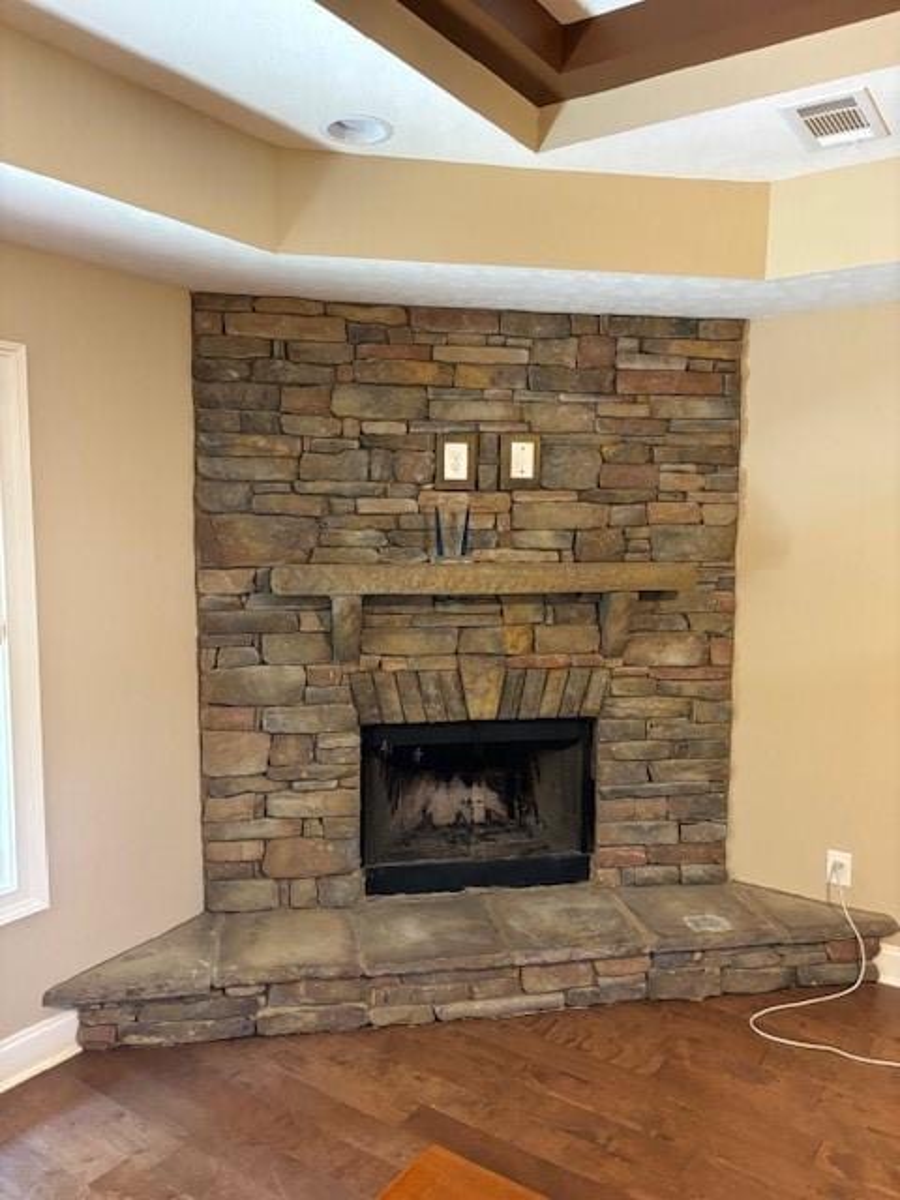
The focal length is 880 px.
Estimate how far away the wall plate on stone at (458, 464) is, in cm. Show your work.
Endpoints: (456, 433), (456, 489)
Physical size ≈ 18.5 cm
Size in the image = 489 − 433 = 56 px
Depth = focal length × physical size / size in the image = 880 × 18.5 / 56 = 290.7 cm
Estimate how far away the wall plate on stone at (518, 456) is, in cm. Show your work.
Endpoints: (520, 433), (520, 487)
Physical size ≈ 17.9 cm
Size in the image = 487 − 433 = 54 px
Depth = focal length × physical size / size in the image = 880 × 17.9 / 54 = 291.7 cm
